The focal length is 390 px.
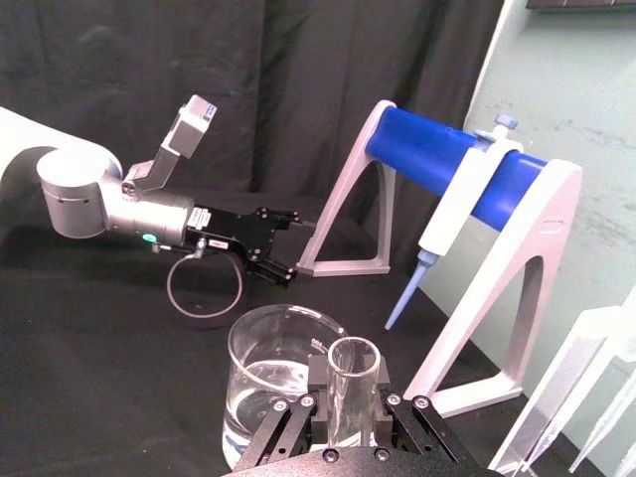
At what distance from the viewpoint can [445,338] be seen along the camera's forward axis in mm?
368

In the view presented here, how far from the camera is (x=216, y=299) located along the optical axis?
51.6 centimetres

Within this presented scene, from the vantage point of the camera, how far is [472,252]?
0.928 m

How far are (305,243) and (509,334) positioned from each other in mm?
505

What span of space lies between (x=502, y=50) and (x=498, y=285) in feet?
2.396

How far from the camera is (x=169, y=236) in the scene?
428 mm

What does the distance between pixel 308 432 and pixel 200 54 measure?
778 millimetres

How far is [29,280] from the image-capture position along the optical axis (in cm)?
47.8

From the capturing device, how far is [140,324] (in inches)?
17.68

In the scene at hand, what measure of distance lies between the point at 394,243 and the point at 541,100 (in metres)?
0.475

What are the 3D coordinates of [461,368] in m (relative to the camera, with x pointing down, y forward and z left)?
(0.165, 0.498, -0.185)

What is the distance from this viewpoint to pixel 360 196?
1.010 meters

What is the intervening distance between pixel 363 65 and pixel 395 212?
369 mm

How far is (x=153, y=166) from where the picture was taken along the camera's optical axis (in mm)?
376

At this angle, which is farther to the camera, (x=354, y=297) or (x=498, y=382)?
(x=354, y=297)

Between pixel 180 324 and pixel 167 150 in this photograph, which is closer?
pixel 167 150

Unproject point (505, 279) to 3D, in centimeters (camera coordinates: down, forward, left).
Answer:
(3.5, 33.6, -16.2)

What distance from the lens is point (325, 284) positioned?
0.611 metres

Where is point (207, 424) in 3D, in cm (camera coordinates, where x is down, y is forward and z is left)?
(16.9, 35.4, 10.0)

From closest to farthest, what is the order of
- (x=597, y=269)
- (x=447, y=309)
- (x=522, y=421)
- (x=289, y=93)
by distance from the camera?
1. (x=522, y=421)
2. (x=597, y=269)
3. (x=289, y=93)
4. (x=447, y=309)

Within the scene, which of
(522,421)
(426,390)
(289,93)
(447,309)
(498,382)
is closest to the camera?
(522,421)

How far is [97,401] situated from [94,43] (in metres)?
0.643

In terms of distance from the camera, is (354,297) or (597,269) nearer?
(354,297)
